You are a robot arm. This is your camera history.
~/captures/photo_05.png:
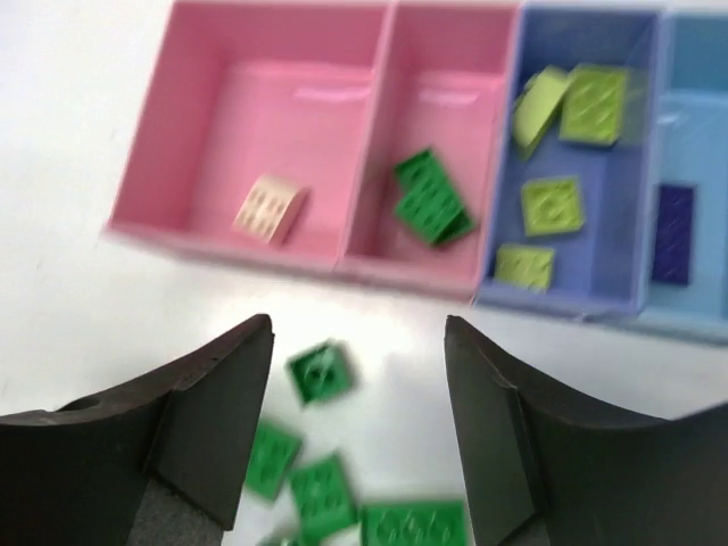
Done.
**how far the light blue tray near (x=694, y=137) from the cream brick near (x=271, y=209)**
280 mm

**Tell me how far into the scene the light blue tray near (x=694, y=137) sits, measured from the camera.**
284 mm

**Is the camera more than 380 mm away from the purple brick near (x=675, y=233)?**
no

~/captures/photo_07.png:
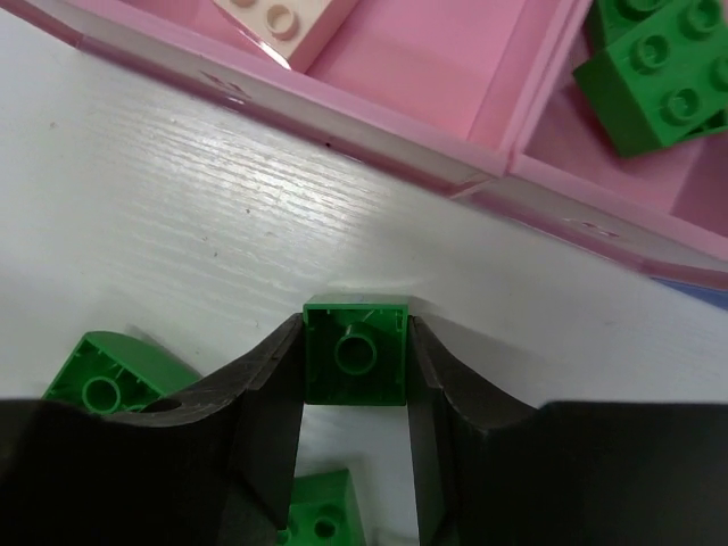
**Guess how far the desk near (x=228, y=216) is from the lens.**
162 mm

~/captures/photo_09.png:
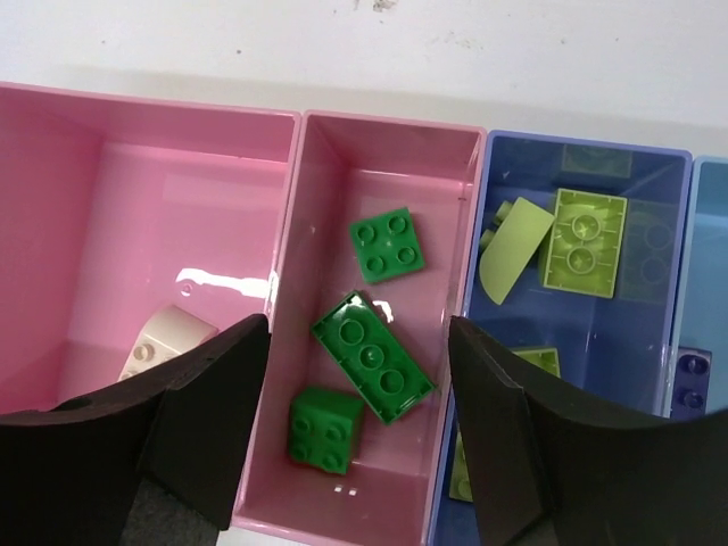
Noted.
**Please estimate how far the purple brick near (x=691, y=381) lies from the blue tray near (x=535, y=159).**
130 mm

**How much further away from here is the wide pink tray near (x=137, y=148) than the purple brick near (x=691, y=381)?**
55 mm

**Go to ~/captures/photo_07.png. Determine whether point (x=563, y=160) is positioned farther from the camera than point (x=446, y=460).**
yes

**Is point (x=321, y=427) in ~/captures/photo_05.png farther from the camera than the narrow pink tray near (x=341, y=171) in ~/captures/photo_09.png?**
yes

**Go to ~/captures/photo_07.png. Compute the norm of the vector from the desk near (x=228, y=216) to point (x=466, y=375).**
108 mm

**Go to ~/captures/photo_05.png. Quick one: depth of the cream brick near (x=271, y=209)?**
301 mm

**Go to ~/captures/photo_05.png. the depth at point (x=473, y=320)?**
289 mm

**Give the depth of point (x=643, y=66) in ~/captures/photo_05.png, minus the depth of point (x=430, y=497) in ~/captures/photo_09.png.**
85 mm

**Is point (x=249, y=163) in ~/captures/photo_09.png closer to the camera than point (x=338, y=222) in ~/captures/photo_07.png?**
no

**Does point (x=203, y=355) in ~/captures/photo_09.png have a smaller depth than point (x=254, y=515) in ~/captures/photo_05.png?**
yes

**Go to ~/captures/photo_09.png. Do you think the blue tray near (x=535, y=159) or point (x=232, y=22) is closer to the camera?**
the blue tray near (x=535, y=159)

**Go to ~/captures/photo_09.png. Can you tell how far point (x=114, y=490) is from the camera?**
64 mm

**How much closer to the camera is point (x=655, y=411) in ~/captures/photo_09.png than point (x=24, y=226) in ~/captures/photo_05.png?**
208 mm

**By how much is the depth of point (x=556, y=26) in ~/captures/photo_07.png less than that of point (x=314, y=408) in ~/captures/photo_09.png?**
131 mm

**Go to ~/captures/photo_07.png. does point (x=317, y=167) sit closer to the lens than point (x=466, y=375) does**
no

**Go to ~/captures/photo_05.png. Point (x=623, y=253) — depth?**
234 mm

